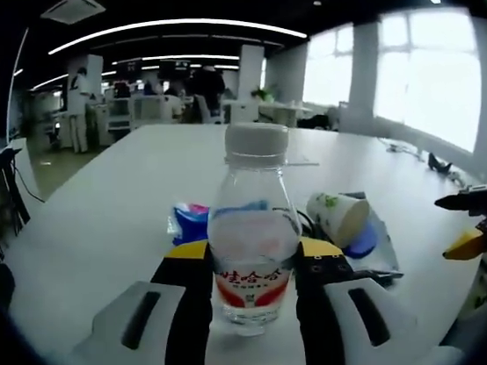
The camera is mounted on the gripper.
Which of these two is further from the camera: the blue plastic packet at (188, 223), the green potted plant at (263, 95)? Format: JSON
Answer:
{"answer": "green potted plant"}
